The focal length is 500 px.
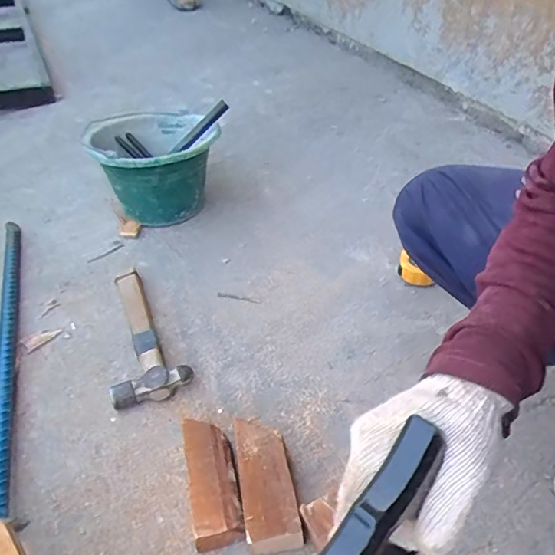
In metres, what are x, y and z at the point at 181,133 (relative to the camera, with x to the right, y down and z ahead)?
(-0.212, -0.317, 1.104)

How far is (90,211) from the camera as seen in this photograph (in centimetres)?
109.8

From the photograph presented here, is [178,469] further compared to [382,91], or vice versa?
[382,91]

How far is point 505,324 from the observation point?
334mm

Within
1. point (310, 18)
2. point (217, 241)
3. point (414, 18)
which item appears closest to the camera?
point (217, 241)

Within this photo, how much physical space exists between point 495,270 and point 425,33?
122.0 cm

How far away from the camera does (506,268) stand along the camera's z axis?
362 mm

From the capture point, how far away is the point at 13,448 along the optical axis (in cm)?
62.2

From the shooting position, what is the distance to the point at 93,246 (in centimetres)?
100.8

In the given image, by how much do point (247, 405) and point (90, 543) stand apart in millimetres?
237

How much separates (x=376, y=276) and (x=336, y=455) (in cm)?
34.7

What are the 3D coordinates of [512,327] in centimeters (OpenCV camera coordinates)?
(15.6, 3.3, 33.2)

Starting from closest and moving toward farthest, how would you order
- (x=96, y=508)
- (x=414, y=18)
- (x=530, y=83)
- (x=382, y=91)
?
(x=96, y=508)
(x=530, y=83)
(x=414, y=18)
(x=382, y=91)

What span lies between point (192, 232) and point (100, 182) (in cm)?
33.9

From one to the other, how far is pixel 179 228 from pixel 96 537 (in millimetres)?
598

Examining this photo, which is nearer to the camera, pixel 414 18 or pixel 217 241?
pixel 217 241

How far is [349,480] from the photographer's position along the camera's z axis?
1.034 ft

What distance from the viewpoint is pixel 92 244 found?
1.013 m

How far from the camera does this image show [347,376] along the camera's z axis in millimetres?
693

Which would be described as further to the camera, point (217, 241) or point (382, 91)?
point (382, 91)

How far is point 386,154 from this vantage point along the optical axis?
3.910 feet

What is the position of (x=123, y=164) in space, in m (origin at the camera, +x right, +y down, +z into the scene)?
(-0.272, -0.200, 0.886)

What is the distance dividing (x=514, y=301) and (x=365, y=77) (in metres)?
1.469
